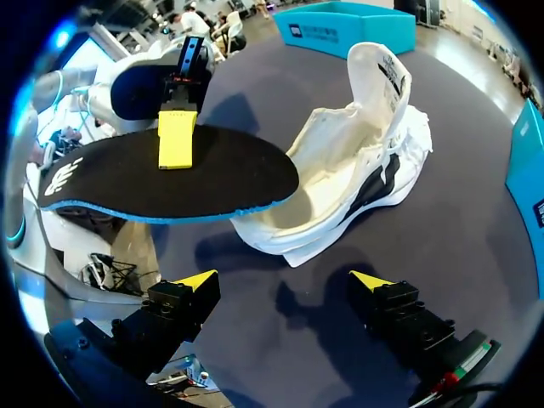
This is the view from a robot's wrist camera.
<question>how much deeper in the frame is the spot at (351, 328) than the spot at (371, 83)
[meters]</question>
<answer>0.062m</answer>
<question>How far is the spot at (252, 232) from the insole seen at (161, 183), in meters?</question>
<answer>0.077m</answer>
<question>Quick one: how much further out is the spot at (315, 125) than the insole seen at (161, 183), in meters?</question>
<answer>0.062m</answer>
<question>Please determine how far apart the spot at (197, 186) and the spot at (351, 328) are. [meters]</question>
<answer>0.219m</answer>
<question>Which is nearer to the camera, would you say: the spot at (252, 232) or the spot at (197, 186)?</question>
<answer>The spot at (197, 186)</answer>
